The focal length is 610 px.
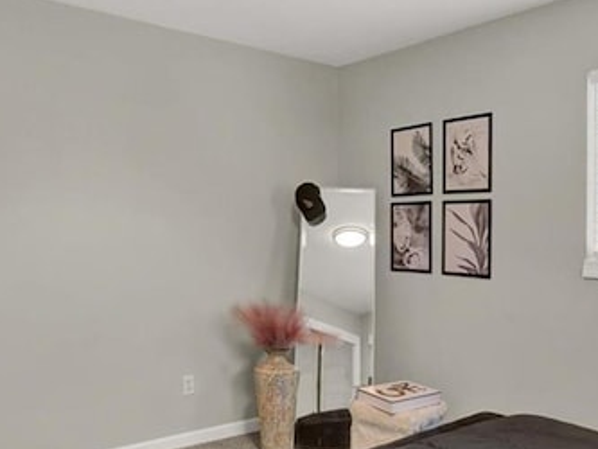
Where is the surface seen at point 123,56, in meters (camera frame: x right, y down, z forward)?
(-1.00, -0.95, 3.50)

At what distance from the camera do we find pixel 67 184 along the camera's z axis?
3305 millimetres

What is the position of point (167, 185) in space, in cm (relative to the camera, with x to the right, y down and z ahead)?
(-78, -23, 366)

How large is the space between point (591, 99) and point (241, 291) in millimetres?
2338

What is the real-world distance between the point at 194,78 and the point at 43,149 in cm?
102

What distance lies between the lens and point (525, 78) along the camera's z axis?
3286 mm

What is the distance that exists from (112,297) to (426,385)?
198 cm

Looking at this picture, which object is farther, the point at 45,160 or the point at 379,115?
the point at 379,115

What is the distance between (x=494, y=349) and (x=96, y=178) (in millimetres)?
2434

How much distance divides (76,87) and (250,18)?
1.03 m

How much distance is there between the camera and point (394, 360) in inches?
159

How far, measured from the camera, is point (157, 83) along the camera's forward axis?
11.9 ft

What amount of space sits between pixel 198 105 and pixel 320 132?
38.9 inches

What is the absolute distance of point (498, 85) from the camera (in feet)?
11.2

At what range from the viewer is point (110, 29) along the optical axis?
3460 mm

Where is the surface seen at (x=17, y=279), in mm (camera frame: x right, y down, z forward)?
(-1434, 280, 3154)

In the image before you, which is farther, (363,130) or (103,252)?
(363,130)

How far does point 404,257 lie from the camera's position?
400 centimetres

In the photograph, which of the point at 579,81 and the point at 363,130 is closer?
the point at 579,81

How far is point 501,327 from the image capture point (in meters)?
3.39

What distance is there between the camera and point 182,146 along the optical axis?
3724 mm
